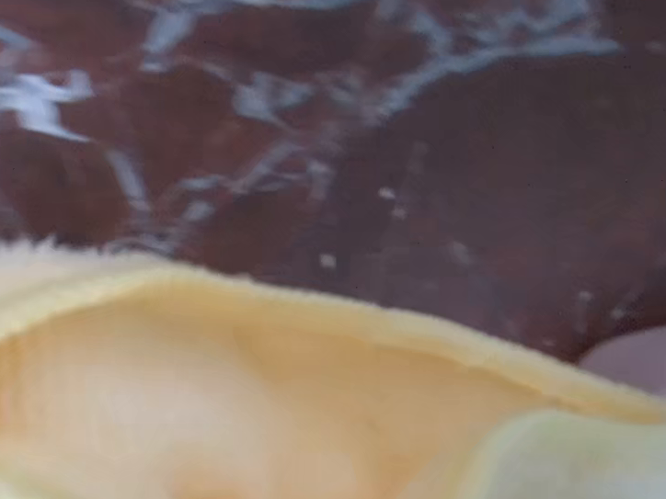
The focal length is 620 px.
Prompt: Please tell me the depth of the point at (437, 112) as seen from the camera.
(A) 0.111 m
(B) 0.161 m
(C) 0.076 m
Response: (B)

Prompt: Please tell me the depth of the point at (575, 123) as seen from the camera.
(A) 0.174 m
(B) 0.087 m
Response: (A)

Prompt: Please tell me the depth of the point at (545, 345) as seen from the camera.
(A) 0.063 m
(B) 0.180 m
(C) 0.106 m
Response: (B)

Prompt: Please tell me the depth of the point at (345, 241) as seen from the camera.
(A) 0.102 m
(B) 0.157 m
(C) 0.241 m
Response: (B)

